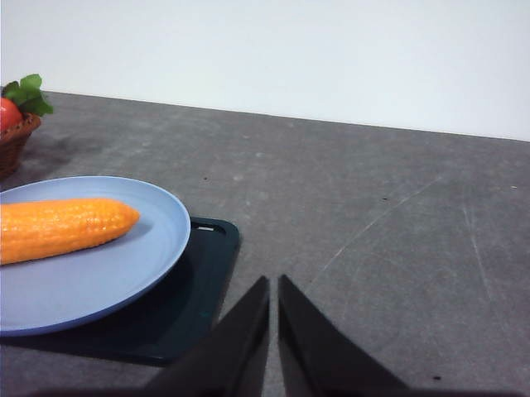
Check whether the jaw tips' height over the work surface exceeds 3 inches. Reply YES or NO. YES
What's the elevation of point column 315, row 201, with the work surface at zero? approximately 0.0 inches
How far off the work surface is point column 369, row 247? approximately 0.0 inches
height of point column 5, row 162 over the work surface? approximately 1.0 inches
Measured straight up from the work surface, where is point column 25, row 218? approximately 1.9 inches
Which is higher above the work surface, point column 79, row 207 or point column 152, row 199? point column 79, row 207
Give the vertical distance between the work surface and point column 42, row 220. approximately 1.8 inches
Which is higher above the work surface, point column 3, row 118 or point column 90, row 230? point column 3, row 118
